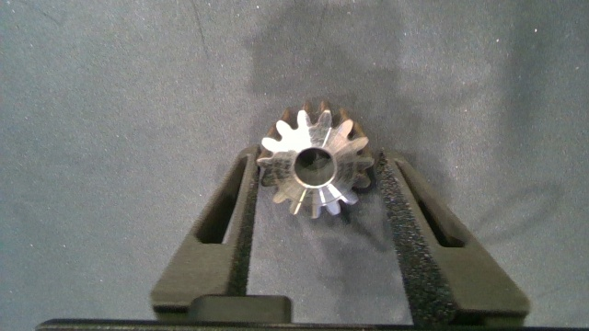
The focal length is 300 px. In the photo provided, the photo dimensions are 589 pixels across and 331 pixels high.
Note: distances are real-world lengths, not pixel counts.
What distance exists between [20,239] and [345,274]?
179 millimetres

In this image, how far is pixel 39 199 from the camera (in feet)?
0.50

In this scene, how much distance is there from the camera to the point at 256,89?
0.13 metres

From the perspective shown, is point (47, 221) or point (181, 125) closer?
point (181, 125)

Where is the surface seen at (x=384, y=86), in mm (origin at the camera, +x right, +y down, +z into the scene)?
(38, -33, 125)

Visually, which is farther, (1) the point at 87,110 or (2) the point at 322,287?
(2) the point at 322,287

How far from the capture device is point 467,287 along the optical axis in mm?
66

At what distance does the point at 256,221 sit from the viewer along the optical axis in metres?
0.15

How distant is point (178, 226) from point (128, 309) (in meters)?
0.07

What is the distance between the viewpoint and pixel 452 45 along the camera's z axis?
11.9 centimetres

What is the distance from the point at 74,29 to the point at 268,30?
0.272ft

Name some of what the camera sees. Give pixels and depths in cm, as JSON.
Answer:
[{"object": "smaller gear", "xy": [316, 165], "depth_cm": 12.4}]

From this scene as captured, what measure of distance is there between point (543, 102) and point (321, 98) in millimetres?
93

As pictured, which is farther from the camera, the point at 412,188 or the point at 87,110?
the point at 87,110

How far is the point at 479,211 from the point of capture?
0.14 m

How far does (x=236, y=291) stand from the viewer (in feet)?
0.22

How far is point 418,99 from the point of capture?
12.6 centimetres

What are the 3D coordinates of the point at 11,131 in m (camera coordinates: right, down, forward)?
(-0.136, -0.016, 0.142)
